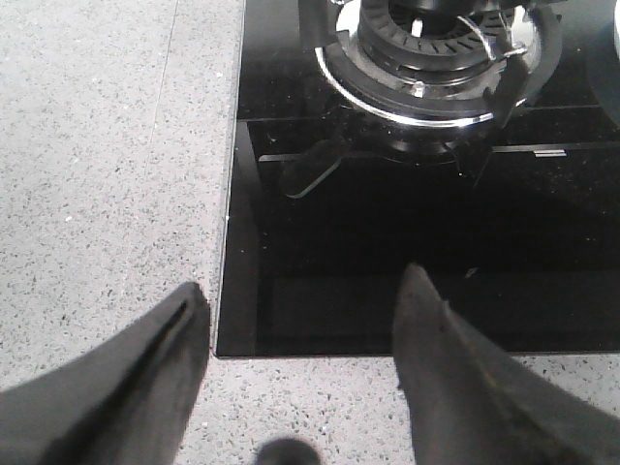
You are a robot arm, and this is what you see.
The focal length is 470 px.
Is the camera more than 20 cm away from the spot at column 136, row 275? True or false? true
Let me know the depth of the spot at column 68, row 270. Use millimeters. Somewhere near 294 mm.
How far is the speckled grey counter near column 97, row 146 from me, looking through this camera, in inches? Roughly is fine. I'd say 13 in.
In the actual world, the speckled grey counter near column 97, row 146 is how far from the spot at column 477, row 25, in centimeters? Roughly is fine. It comes to 27 cm.
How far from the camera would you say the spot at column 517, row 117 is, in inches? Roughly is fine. The depth is 13 in.
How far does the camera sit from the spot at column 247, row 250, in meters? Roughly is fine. 0.29 m.
